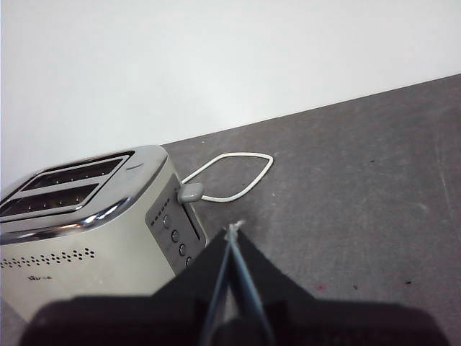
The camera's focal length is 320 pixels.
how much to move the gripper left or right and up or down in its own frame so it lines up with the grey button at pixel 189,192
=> 53 mm to the left / 82 mm down
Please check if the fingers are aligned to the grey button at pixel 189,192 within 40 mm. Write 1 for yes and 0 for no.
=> 0
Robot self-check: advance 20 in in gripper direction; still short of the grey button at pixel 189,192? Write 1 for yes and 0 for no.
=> 0
